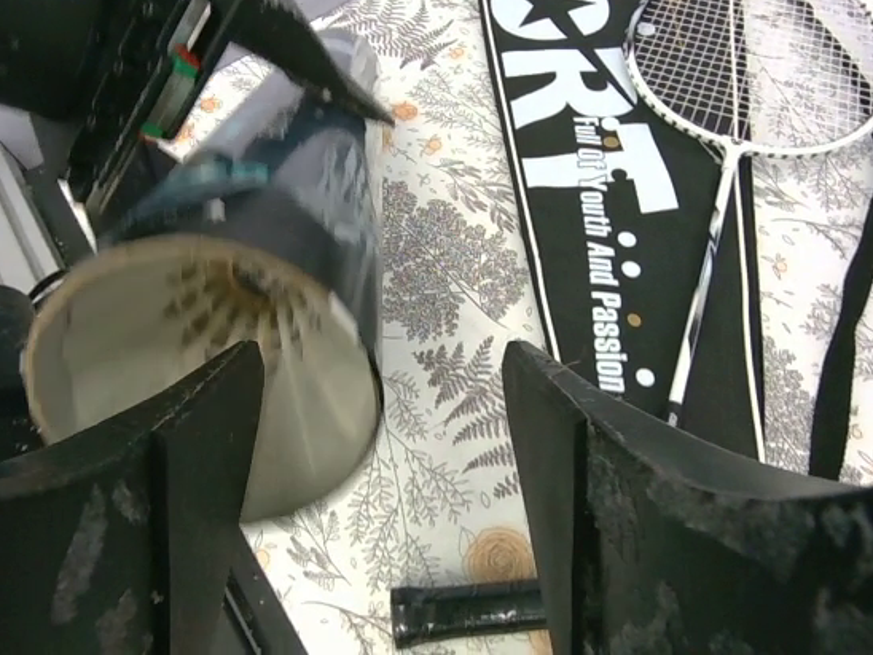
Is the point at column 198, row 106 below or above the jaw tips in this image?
above
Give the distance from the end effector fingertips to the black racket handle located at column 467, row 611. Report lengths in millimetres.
233
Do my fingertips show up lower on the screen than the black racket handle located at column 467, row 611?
no
